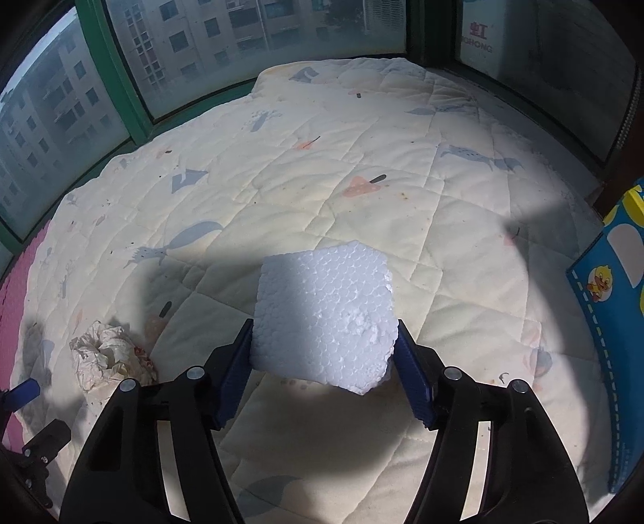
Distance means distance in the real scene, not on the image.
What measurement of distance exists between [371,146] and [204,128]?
248 mm

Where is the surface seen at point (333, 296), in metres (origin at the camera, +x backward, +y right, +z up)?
(-0.101, 0.004, -0.015)

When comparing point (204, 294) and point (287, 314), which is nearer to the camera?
point (287, 314)

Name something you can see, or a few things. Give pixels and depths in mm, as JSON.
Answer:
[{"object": "quilted bed cover", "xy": [322, 161], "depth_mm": 201}, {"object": "white foam block", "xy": [324, 318], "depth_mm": 97}]

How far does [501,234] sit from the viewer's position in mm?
140

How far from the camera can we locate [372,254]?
0.109 meters

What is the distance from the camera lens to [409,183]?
0.174 meters

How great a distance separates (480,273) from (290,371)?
0.119m

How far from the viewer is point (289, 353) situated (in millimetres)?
92

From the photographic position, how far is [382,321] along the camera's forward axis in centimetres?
9.2

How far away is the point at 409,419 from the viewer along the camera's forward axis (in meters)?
0.096

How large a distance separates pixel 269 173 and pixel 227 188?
0.129ft

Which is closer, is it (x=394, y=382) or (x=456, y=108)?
(x=394, y=382)

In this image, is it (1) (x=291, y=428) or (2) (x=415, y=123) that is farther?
(2) (x=415, y=123)

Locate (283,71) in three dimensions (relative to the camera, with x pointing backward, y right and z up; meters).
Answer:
(-0.324, -0.068, 0.316)

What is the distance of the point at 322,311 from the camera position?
9.9 centimetres

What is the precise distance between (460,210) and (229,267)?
0.164 metres

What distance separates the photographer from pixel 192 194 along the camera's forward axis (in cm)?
20.6
